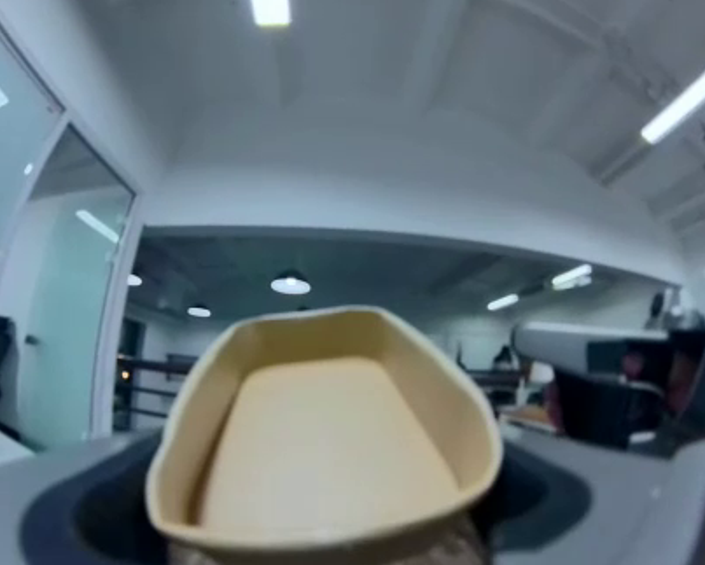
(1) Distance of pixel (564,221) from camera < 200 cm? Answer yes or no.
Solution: no
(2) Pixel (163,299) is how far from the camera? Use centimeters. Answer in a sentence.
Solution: The z-distance from the camera to pixel (163,299) is 417.5 cm.
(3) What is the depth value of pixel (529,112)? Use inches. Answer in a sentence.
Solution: The depth of pixel (529,112) is 101.7 in.
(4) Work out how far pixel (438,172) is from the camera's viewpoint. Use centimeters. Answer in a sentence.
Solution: The camera is separated from pixel (438,172) by 241.4 cm.
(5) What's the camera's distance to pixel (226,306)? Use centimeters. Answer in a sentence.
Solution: From the viewpoint of this photo, pixel (226,306) is 595.6 cm away.
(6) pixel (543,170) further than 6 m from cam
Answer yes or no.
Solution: no
